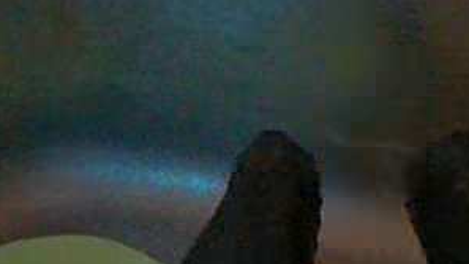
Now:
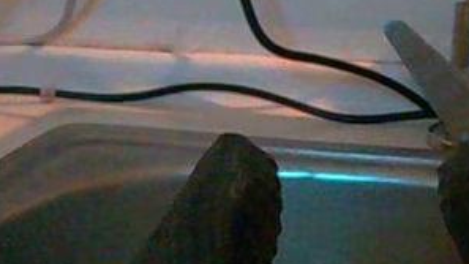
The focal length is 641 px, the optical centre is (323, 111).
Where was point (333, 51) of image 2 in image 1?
out of view
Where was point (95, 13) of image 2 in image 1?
out of view
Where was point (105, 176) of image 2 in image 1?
out of view
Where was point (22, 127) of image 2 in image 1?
out of view
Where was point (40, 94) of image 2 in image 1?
out of view
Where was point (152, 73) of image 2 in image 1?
out of view
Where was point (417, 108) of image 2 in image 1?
out of view
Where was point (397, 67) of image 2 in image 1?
out of view
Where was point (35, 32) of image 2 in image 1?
out of view
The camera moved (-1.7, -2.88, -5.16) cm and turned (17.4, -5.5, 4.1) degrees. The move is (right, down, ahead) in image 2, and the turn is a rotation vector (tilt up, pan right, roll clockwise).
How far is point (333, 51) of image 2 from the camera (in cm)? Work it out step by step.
In image 1: out of view, so can't triangulate
Depth by eye ≈ 44.6 cm
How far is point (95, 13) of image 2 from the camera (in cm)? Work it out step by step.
In image 1: out of view, so can't triangulate
Depth by eye ≈ 47.0 cm
